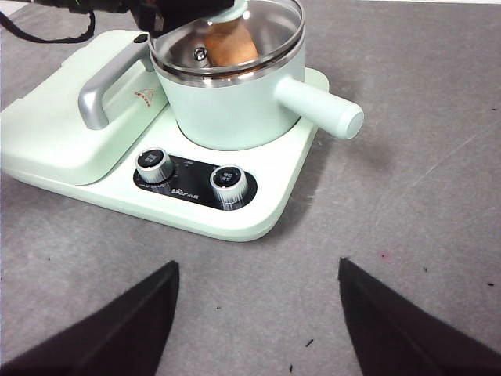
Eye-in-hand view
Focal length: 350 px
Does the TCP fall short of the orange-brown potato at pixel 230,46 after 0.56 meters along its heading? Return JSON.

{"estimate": false}

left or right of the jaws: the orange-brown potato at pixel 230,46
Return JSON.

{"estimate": "left"}

